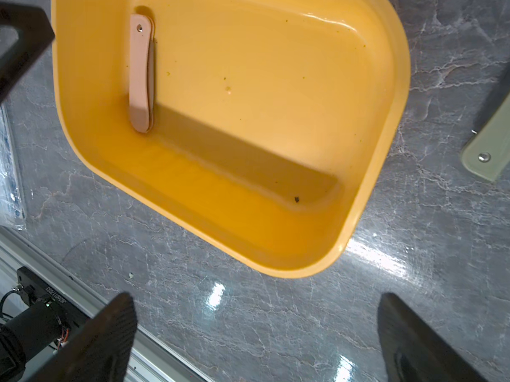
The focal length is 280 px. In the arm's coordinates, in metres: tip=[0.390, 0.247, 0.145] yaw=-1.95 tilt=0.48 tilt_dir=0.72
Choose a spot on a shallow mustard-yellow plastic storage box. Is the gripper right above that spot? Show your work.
Shallow mustard-yellow plastic storage box: at (281, 50)
Where the gripper would land: (329, 179)
Error right in the picture ≈ -0.039 m
Error up in the picture ≈ 0.087 m
Picture right, in the arm's axes = (cos(yaw), sin(yaw)) = (cos(-1.95), sin(-1.95)) = (-0.370, -0.929)
Picture up, in the arm's axes = (-sin(yaw), cos(yaw)) = (0.929, -0.370)
Move = error right × picture right + error up × picture up = -0.039 × (-0.370, -0.929) + 0.087 × (0.929, -0.370) = (0.095, 0.004) m
New position = tip + move = (0.390, 0.247) + (0.095, 0.004) = (0.485, 0.251) m
Distance to move = √(0.095² + 0.004²) = 0.095 m
Lined up (within 0.02 m)? 0.095 ≥ 0.02, so no
